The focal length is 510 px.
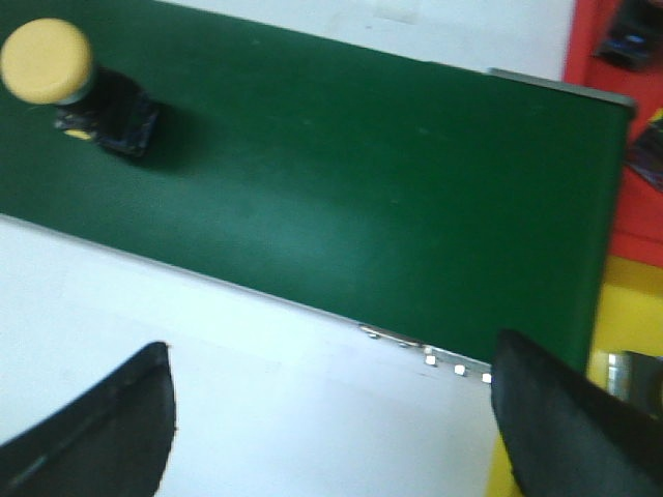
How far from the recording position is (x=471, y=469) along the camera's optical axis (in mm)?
304

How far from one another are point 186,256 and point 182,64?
0.110 metres

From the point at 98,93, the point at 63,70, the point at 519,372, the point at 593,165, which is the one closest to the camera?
the point at 519,372

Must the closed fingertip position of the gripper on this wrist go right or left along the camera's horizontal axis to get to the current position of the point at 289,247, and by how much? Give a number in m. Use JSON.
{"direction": "left", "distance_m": 0.023}

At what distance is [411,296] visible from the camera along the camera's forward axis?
25.8cm

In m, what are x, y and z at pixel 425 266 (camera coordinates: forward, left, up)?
(0.260, -0.050, -0.015)

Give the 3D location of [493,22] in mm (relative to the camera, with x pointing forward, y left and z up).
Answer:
(359, -115, 149)

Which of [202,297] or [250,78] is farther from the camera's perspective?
[202,297]

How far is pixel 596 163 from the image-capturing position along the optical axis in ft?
0.866

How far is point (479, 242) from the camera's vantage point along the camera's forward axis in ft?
0.855

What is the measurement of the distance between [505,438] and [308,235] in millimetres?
172

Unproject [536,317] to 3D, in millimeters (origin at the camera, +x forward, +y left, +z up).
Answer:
(252, -102, -40)

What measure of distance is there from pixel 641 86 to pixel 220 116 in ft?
0.897

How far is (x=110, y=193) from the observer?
0.280 meters

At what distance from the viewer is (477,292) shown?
0.840 feet

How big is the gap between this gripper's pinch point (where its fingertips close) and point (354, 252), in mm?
150

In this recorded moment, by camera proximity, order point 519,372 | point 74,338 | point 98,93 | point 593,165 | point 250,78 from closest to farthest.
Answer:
point 519,372 → point 98,93 → point 593,165 → point 250,78 → point 74,338

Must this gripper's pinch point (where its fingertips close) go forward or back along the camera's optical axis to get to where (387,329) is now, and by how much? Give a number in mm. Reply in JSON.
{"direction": "forward", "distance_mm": 139}

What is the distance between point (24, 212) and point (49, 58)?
10.4 cm

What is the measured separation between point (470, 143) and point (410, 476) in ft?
0.648

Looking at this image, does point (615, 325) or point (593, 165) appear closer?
point (593, 165)

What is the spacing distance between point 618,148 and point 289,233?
0.577ft

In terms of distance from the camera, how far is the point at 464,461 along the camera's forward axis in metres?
0.306

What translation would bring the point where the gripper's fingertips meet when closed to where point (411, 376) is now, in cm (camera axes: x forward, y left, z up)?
(20.2, -4.9, -5.5)

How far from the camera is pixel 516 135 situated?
10.62 inches

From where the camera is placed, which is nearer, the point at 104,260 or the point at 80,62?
the point at 80,62

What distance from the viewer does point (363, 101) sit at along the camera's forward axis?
0.917ft
